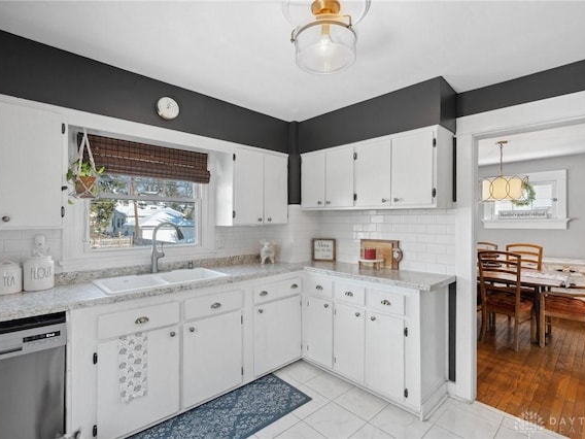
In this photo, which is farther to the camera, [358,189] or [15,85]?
[358,189]

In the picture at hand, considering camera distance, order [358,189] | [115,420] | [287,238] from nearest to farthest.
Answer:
1. [115,420]
2. [358,189]
3. [287,238]

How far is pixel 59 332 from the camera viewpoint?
1739 millimetres

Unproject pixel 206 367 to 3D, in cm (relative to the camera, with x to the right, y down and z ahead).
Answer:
(-65, 111, 237)

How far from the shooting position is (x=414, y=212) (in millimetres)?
2847

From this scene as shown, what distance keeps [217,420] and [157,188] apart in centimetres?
195

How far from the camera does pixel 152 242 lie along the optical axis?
2.66 metres

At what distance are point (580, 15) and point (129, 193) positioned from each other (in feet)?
10.7

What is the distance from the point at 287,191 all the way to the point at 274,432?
2.24 meters

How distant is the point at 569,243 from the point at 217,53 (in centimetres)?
589

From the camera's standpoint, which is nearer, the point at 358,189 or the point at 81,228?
the point at 81,228

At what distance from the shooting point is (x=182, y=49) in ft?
6.85

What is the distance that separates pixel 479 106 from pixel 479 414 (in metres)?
2.38

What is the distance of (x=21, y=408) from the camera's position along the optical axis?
5.38 ft

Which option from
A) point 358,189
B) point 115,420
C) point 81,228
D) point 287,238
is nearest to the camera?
point 115,420

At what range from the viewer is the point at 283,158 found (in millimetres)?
3450

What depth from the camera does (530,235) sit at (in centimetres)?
533

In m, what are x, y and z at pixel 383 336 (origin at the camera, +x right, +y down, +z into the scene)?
(0.71, 0.91, 2.42)

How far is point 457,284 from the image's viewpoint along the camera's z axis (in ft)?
8.26

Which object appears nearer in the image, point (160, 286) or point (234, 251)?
point (160, 286)

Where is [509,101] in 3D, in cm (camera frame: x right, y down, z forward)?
(167, -91, 237)

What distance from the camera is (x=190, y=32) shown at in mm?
1893

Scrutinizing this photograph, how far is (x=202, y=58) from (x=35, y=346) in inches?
78.7
